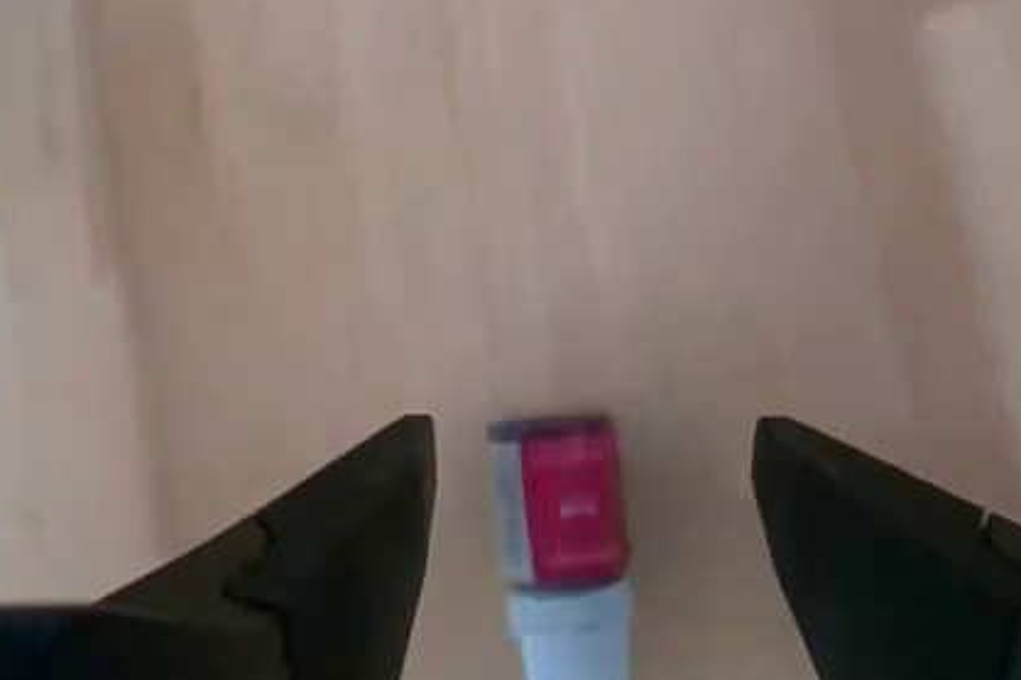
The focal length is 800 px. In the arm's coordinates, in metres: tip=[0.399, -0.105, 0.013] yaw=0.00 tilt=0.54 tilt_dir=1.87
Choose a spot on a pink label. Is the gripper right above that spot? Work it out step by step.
Pink label: at (559, 522)
Spot straight below the gripper: (604, 458)
Error right in the picture ≈ -0.007 m
Error up in the picture ≈ -0.009 m
Picture right, in the arm's axes = (cos(yaw), sin(yaw)) = (cos(0.00), sin(0.00)) = (1.000, 0.000)
Picture up, in the arm's axes = (-sin(yaw), cos(yaw)) = (0.000, 1.000)
Move = error right × picture right + error up × picture up = -0.007 × (1.000, 0.000) + (-0.009) × (0.000, 1.000) = (-0.007, -0.009) m
Target = tip + move = (0.399, -0.105) + (-0.007, -0.009) = (0.392, -0.114) m
Distance to move = √((-0.007)² + (-0.009)²) = 0.011 m
Lined up (within 0.02 m)? 0.011 < 0.02, so yes
